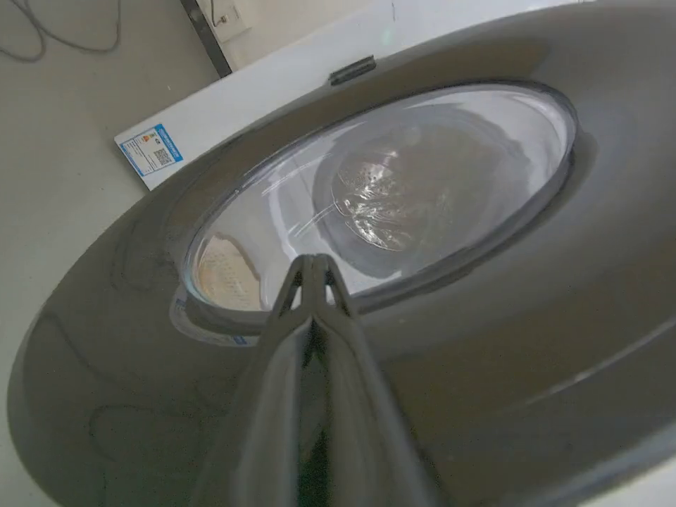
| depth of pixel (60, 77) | 52.4 centimetres |
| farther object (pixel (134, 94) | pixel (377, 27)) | pixel (134, 94) |
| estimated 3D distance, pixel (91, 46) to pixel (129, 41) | 9.9 centimetres |
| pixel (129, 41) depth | 65.9 centimetres |
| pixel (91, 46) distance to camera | 58.1 centimetres |
